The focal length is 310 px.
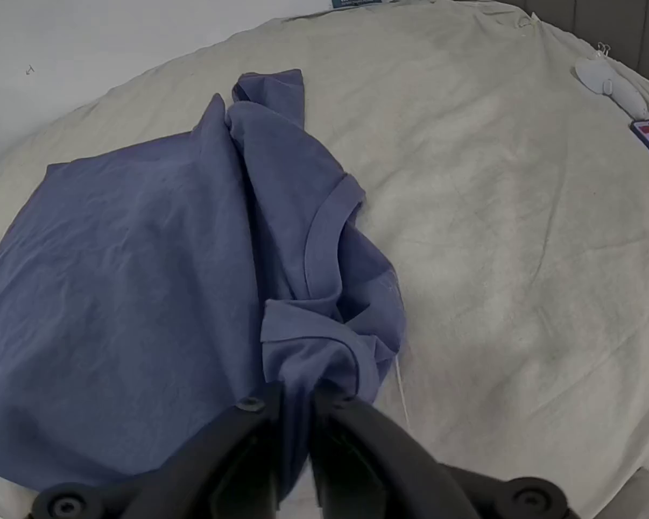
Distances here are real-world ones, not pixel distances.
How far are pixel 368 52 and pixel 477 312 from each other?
41.0cm

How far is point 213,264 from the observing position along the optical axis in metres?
0.182

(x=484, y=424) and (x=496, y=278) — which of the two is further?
(x=496, y=278)

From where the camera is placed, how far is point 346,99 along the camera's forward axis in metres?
0.310

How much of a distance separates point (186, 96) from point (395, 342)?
0.498 m

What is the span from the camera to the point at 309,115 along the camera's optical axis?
11.93 inches

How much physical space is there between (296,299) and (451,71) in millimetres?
351

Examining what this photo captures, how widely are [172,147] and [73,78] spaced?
1092 mm

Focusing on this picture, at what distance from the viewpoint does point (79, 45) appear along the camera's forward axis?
27.00 inches

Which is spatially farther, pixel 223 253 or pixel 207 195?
pixel 207 195

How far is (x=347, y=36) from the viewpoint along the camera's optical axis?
46.6 cm

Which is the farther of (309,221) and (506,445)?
(309,221)

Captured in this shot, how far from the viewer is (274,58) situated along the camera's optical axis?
1.488ft

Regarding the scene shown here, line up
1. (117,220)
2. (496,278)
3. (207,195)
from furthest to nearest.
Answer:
1. (117,220)
2. (207,195)
3. (496,278)

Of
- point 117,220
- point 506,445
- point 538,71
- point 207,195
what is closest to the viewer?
point 506,445

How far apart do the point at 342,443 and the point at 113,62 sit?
130.5cm

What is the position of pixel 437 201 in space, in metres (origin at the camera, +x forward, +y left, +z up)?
(0.210, -0.082, 0.041)

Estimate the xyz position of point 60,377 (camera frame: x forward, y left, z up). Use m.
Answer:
(0.151, 0.184, -0.086)

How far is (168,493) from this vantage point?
4.6 cm

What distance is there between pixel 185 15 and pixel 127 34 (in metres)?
0.226

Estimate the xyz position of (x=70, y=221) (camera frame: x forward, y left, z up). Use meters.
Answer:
(0.254, 0.275, 0.040)

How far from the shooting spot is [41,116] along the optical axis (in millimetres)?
827

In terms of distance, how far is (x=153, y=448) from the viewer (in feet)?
0.441
